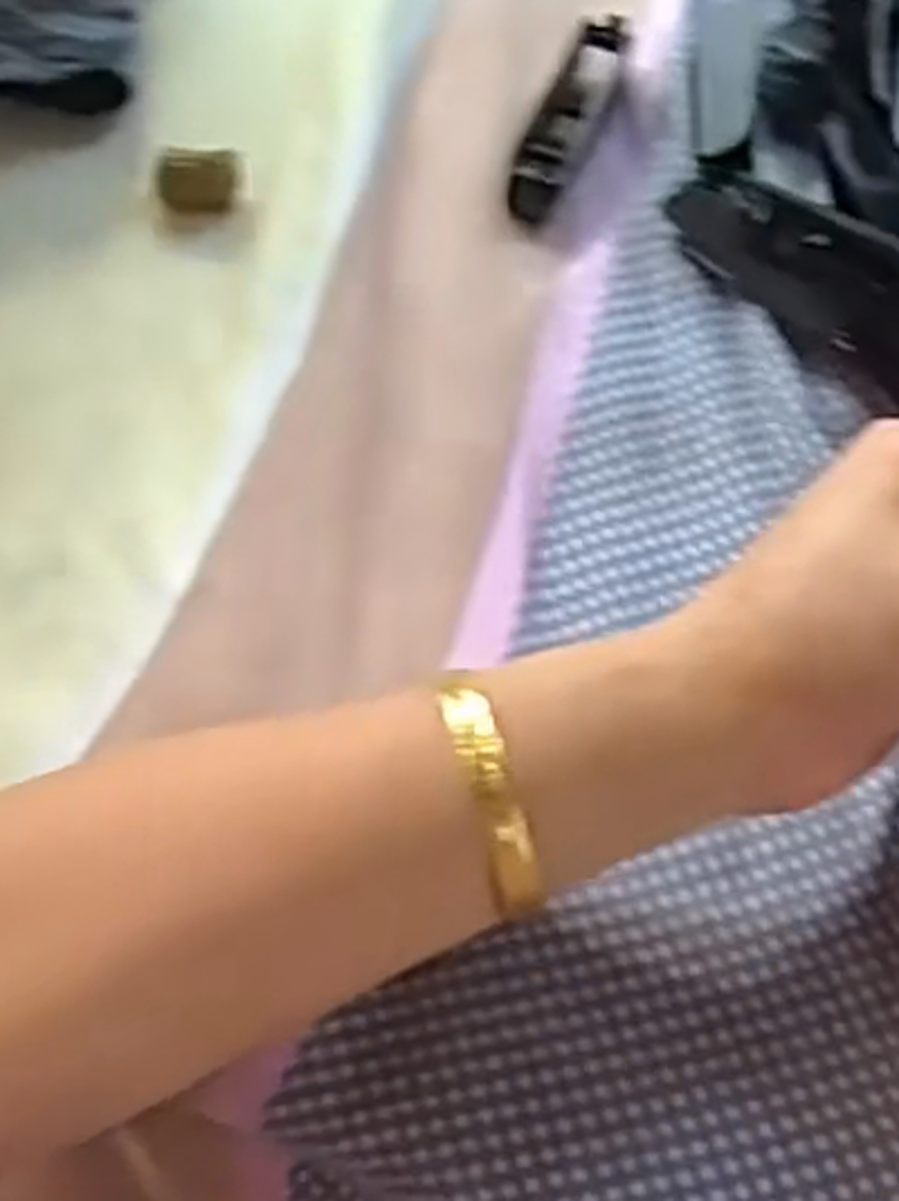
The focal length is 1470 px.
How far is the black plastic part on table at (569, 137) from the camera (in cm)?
44.4
